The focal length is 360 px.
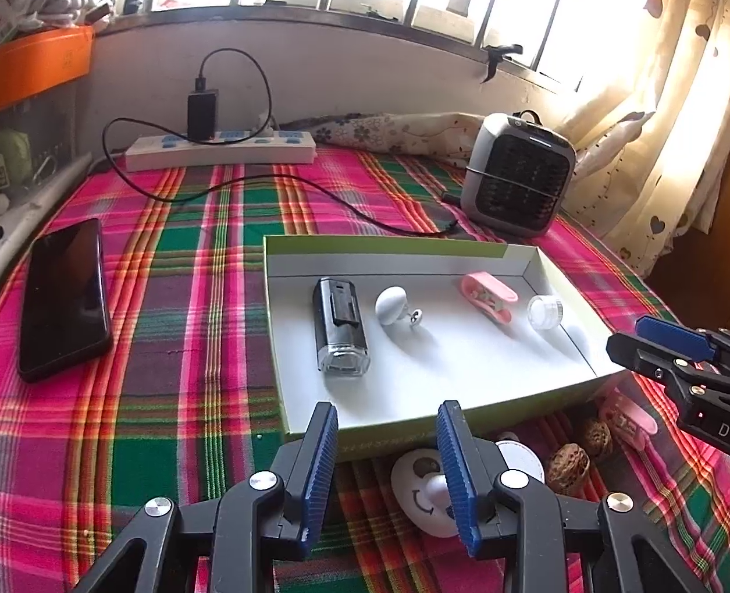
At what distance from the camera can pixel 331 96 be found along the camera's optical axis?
51.5cm

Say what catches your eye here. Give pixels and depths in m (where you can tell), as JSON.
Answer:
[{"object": "black phone", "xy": [63, 297]}, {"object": "black light", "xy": [340, 325], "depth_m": 0.200}, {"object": "white knob", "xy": [392, 306], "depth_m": 0.229}, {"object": "small clear jar", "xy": [545, 311]}, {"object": "small heater", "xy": [516, 180], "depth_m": 0.357}, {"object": "power strip", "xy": [223, 153], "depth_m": 0.404}]

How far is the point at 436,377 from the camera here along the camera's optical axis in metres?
0.211

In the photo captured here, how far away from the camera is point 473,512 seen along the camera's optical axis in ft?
0.220

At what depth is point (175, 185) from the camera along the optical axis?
35.5 cm

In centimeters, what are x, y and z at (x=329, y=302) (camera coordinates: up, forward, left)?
(-0.4, 21.3, 2.1)

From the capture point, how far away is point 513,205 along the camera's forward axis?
0.373 meters

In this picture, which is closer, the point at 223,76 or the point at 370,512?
the point at 370,512

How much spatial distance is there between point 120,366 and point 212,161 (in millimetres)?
317

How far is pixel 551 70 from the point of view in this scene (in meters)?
0.560

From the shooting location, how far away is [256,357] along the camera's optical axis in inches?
7.89

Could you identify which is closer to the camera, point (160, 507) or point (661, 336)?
point (160, 507)

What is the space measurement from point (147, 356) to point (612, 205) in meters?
0.911

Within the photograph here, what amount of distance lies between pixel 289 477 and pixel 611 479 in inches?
8.34

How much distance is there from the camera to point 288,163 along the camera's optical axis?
0.439 m

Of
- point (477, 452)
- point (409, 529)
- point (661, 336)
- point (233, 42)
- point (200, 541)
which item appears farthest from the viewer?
point (233, 42)

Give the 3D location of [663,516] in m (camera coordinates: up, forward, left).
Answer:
(-0.144, 0.141, -0.199)

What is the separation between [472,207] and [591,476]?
0.305 metres
